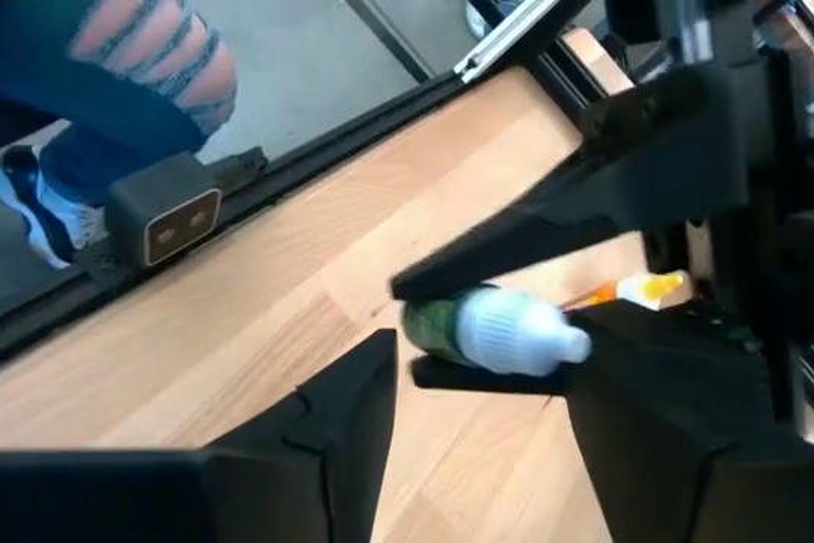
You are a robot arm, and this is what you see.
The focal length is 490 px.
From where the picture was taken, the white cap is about 0.09 meters away.
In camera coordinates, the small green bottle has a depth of 0.11 meters.
